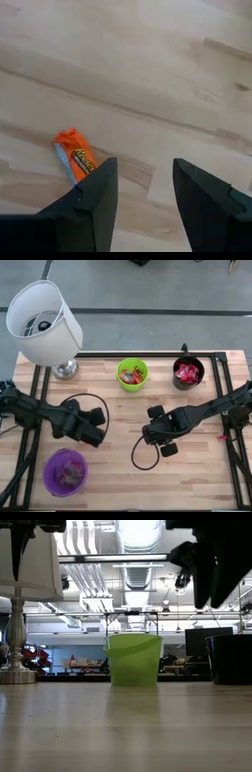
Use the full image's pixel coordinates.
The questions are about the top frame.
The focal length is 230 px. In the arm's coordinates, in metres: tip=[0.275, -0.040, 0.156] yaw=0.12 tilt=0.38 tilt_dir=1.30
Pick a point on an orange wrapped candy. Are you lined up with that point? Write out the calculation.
Orange wrapped candy: at (75, 157)
Spot straight below the gripper: (114, 144)
Error right in the image ≈ -0.045 m
Error up in the image ≈ -0.013 m
Image right, in the arm's axes = (cos(yaw), sin(yaw)) = (cos(0.12), sin(0.12)) = (0.993, 0.120)
Image up, in the arm's axes = (-sin(yaw), cos(yaw)) = (-0.120, 0.993)
Move = error right × image right + error up × image up = -0.045 × (0.993, 0.120) + (-0.013) × (-0.120, 0.993) = (-0.043, -0.018) m
New position = tip + move = (0.275, -0.040) + (-0.043, -0.018) = (0.232, -0.058) m
Length of the move = √((-0.043)² + (-0.018)²) = 0.047 m
Lined up (within 0.02 m)? 0.047 ≥ 0.02, so no
